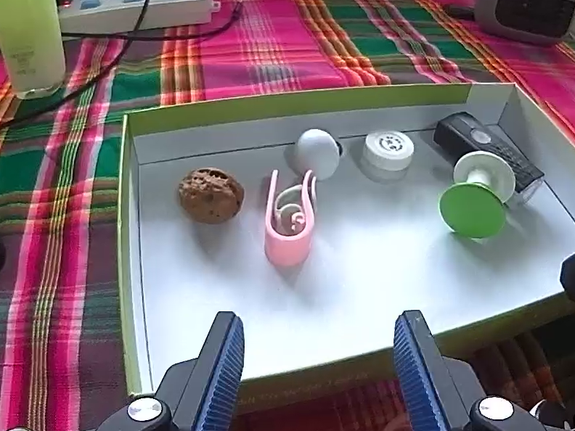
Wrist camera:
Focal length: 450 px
**Question:** Which is nearest the camera out of the pink clip and the power strip?
**Answer:** Closer: the pink clip

**Question:** Distance from the pink clip at (288, 224) to the small white jar at (388, 151)? Round it.
**Answer:** It comes to 7cm.

**Question:** What's the brown walnut's width? Round it.
**Answer:** Close to 3cm.

**Question:** Which of the green bottle and the shallow white tray is at the front, depth-wise?
**Answer:** Closer: the shallow white tray

**Question:** Estimate the real-world distance between the white knob at (318, 151) and the green bottle at (25, 6). Round it.
**Answer:** Close to 22cm.

**Question:** The brown walnut and the small white jar: which of them is farther from the lens?
**Answer:** the small white jar

**Question:** What's the small white jar's width? Round it.
**Answer:** 3cm

